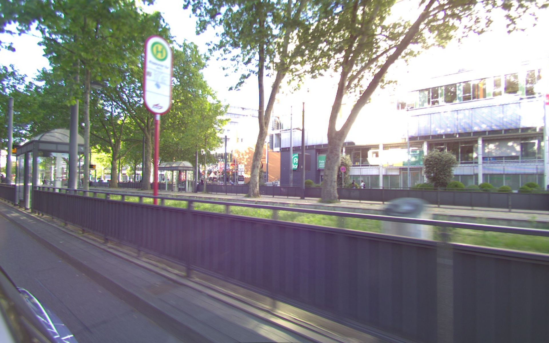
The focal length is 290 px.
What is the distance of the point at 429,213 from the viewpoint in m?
10.7

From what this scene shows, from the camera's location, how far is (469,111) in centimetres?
3224

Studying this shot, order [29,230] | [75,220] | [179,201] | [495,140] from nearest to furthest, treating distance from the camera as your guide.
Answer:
[75,220] → [29,230] → [179,201] → [495,140]

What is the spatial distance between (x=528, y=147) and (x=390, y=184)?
17.7 m

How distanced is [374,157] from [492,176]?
13.9m

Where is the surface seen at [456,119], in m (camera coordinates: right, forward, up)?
(21.60, 33.07, 5.79)

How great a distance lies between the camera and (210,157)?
6137 centimetres

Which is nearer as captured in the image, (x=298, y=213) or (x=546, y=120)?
(x=298, y=213)

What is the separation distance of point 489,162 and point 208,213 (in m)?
34.1

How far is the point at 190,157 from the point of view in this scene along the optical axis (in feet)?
199

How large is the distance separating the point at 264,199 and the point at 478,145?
95.9 feet

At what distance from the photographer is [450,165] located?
2690 cm

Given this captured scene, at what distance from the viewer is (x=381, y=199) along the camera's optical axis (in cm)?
1671

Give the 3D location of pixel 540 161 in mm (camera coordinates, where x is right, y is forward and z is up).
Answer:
(27508, 28989, 872)

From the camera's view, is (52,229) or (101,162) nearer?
(52,229)

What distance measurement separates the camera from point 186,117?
30914 millimetres

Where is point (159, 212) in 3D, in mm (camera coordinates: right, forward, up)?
(-3842, 9952, -1423)

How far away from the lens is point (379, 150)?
44003 millimetres

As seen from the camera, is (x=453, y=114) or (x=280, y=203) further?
(x=453, y=114)

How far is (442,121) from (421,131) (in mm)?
2413

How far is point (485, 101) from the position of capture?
3149cm

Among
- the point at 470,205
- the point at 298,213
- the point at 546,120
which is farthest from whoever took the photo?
the point at 546,120

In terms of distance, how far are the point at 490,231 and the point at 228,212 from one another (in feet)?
30.7
